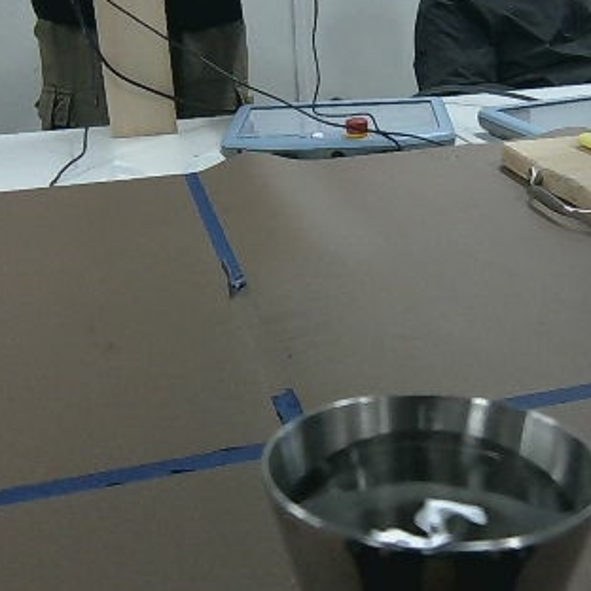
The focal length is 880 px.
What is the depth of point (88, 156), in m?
1.165
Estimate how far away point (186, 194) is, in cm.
64.9
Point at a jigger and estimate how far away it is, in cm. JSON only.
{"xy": [434, 516], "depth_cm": 20.0}
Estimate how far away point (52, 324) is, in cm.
44.6
